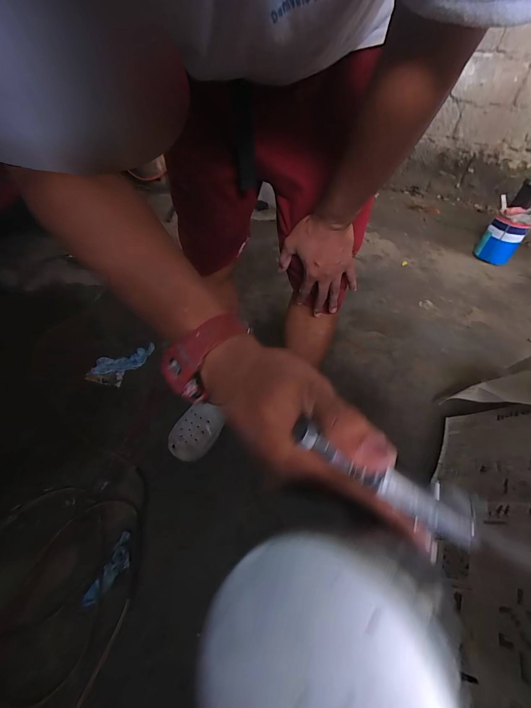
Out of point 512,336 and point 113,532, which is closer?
point 113,532

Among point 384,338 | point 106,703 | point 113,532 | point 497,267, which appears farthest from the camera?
point 497,267

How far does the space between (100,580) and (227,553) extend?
0.837ft

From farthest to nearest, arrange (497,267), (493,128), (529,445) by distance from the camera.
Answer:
(493,128) > (497,267) > (529,445)

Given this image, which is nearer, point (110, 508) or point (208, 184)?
point (208, 184)

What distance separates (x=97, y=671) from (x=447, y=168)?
293.5cm

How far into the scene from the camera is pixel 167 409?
3.058 ft

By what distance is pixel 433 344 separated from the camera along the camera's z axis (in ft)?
3.794

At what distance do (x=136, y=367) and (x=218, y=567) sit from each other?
65.1cm

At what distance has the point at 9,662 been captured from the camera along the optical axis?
1.724ft

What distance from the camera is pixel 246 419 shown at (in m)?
0.199

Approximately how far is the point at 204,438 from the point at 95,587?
358 mm

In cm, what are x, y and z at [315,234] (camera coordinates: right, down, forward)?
(8.1, -19.4, 49.6)

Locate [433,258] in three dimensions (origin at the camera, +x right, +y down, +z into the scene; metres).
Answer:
(0.890, -0.506, 1.620)

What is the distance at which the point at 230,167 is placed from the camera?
1.621 feet

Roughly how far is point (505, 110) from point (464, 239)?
881mm

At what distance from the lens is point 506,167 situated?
6.551ft

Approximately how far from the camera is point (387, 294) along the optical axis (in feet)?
4.456

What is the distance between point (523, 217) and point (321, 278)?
1.486m

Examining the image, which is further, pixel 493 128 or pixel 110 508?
pixel 493 128

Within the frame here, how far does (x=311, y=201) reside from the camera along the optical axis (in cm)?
48.8

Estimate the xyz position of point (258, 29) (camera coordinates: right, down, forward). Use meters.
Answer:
(-0.005, -0.245, 0.231)

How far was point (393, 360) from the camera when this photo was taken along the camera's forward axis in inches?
43.78
